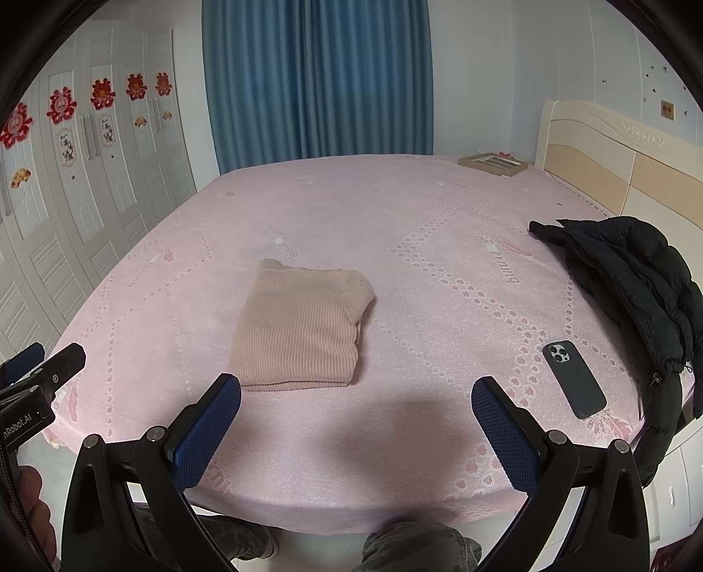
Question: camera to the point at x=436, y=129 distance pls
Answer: 1.83 m

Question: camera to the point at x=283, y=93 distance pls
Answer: 1.64 m

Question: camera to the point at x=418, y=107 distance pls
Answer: 1.71 m

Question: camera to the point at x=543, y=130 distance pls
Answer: 1.23 m

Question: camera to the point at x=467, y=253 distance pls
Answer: 0.60 m

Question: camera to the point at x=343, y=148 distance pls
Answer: 1.96 m

